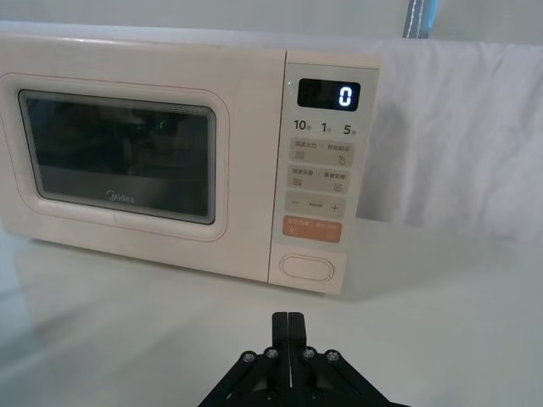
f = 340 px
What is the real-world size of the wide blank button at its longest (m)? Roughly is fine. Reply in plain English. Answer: It comes to about 0.06 meters.
